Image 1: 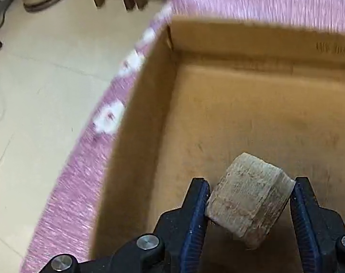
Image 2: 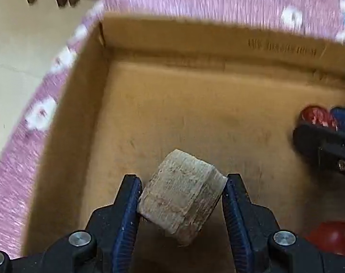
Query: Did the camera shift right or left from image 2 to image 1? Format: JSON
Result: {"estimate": "left"}
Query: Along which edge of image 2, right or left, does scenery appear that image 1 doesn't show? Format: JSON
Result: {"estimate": "right"}
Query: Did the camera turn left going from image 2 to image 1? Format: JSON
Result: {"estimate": "yes"}
